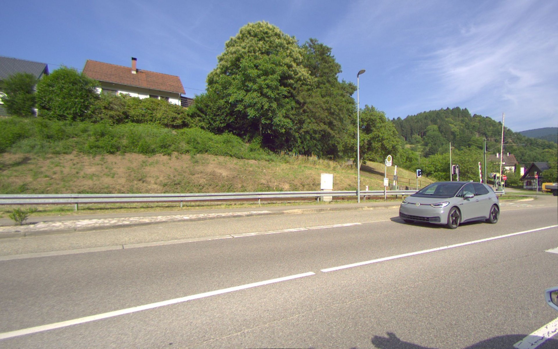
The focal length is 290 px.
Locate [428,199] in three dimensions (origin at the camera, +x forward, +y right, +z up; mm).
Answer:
(10205, 5262, -791)

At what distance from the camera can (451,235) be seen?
7.95m

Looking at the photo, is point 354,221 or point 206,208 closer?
point 354,221

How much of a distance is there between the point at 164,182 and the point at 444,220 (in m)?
19.2

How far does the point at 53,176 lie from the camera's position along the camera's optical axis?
64.2ft

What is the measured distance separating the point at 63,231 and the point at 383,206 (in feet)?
47.8

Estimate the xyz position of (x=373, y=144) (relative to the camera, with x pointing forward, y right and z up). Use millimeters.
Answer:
(38395, 12361, 4130)

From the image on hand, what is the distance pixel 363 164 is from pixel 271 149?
67.1 feet

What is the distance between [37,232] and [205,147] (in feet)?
67.2

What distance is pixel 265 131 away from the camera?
120 feet

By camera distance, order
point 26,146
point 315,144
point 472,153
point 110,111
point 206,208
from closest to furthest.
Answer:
point 206,208
point 26,146
point 110,111
point 315,144
point 472,153

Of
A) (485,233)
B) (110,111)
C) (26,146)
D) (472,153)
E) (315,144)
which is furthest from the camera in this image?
(472,153)

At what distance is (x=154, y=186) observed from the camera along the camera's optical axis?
21807mm

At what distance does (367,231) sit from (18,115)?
97.6 ft

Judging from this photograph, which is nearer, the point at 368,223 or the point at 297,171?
the point at 368,223

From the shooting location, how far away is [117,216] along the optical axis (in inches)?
368

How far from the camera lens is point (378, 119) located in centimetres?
3868

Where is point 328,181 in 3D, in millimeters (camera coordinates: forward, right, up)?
(18928, 3136, -297)

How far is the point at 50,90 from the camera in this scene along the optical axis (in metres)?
24.9

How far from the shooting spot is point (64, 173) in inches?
791

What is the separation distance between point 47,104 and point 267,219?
26.4 metres

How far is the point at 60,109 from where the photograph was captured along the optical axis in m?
25.1

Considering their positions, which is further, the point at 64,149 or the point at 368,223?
the point at 64,149
